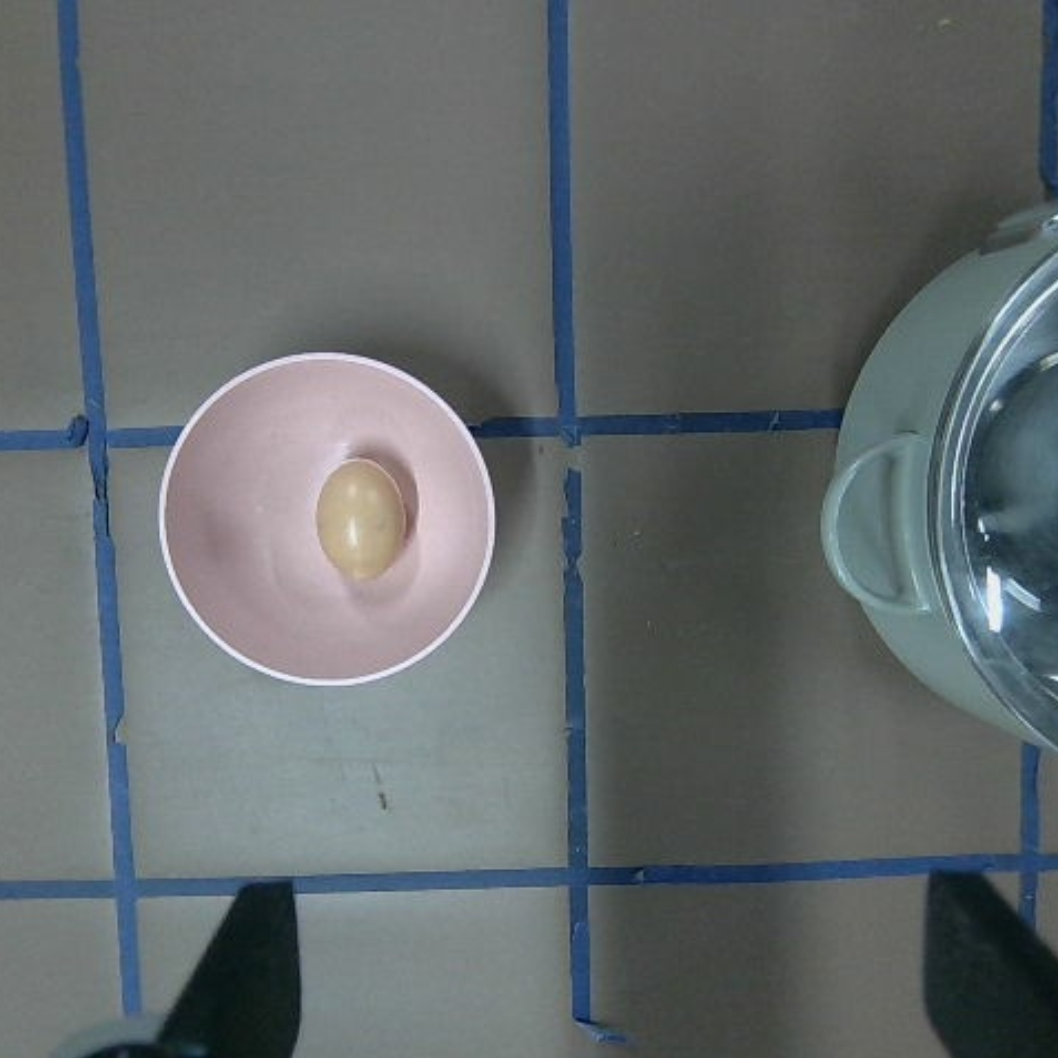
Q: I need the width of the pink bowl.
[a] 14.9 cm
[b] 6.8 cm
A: [a]
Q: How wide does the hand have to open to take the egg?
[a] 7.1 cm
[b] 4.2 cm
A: [b]
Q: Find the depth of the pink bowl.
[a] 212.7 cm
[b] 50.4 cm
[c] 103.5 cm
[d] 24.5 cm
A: [b]
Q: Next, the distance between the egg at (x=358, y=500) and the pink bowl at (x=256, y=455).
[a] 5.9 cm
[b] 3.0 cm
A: [a]
